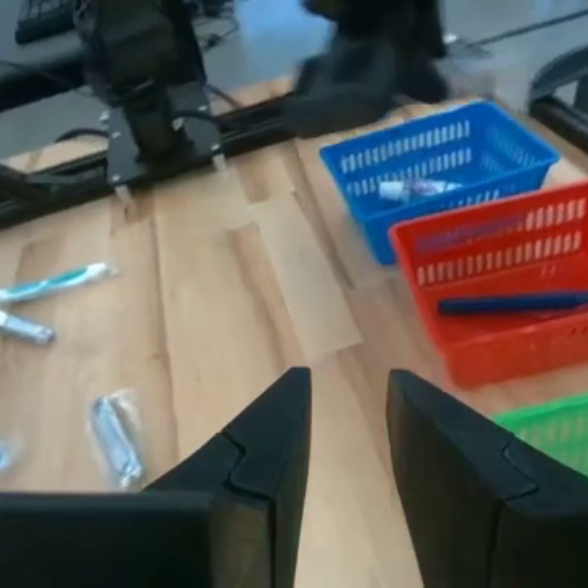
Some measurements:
Are the jaws nearer the blue basket at (x=466, y=146) or the red basket at (x=564, y=237)?
A) the blue basket B) the red basket

B) the red basket

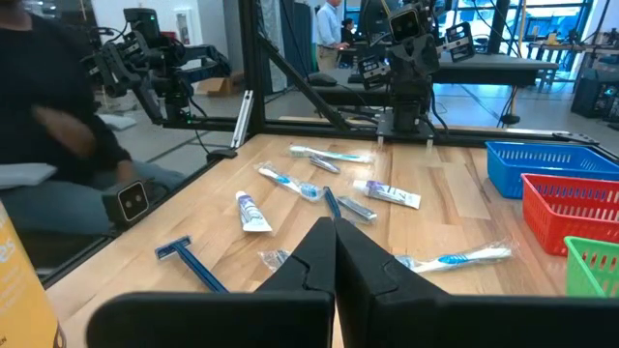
Are the jaws nearer the red basket at (x=571, y=204) or the green basket at (x=592, y=254)?
A) the red basket B) the green basket

B) the green basket

